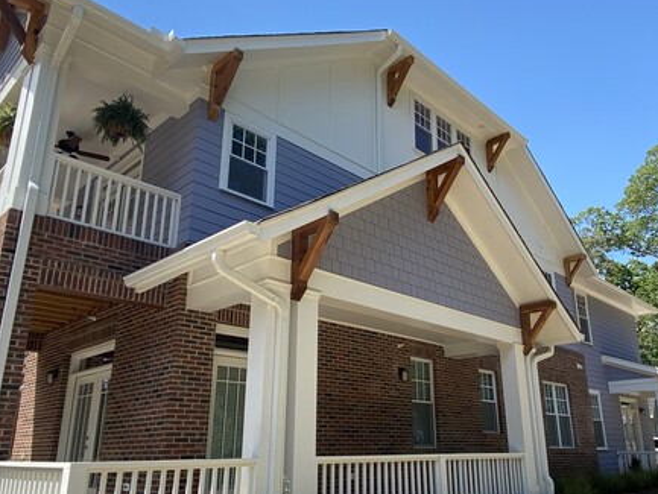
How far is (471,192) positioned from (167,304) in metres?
5.25

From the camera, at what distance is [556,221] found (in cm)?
1737

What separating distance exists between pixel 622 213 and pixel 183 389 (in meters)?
36.4

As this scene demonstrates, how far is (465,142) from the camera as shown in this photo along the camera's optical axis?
15.3m

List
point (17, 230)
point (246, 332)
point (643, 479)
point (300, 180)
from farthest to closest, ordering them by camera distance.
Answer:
point (643, 479), point (300, 180), point (246, 332), point (17, 230)

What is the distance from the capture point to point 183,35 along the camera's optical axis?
29.2 ft

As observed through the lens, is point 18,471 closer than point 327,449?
Yes

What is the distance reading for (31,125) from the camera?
787cm

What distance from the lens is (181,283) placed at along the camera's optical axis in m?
8.18

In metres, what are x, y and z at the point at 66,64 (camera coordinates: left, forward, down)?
(3.70, 8.50, -2.56)

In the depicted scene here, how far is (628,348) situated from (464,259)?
51.9ft

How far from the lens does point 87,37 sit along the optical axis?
8465mm

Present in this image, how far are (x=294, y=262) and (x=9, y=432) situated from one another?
3.80 m

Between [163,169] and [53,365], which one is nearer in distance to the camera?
[163,169]

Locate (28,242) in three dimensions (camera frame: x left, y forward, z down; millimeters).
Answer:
(3668, 7259, -43)

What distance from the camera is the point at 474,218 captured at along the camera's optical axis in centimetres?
1013

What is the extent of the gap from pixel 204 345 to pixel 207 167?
274 cm

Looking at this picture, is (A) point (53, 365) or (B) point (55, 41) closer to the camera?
(B) point (55, 41)

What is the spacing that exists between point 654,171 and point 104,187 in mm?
33482

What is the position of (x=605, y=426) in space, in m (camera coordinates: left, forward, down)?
(-9.22, 18.41, 5.97)

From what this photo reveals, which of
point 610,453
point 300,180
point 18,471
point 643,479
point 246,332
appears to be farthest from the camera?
point 610,453

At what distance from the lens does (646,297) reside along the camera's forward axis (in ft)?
127

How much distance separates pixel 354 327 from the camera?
1083 cm
